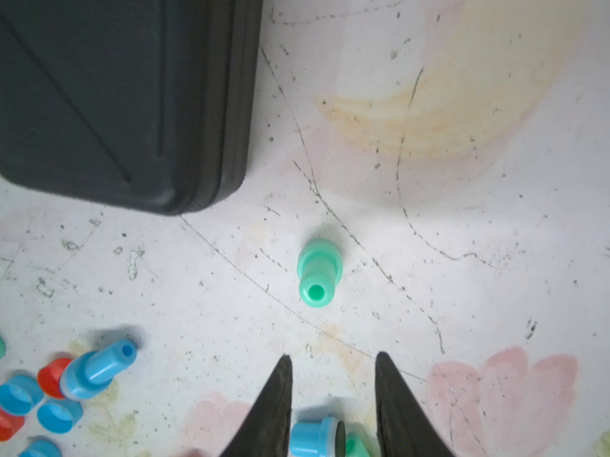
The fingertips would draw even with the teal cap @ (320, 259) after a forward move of 2.0 inches.
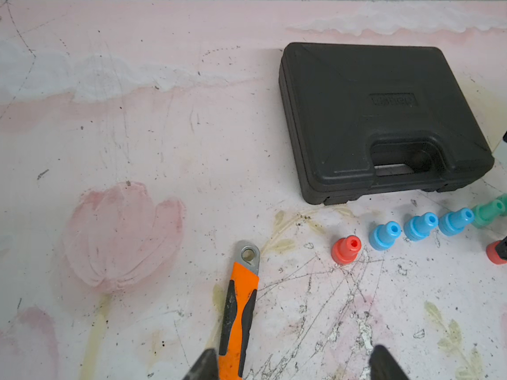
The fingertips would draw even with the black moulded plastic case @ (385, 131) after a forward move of 10.5 inches.
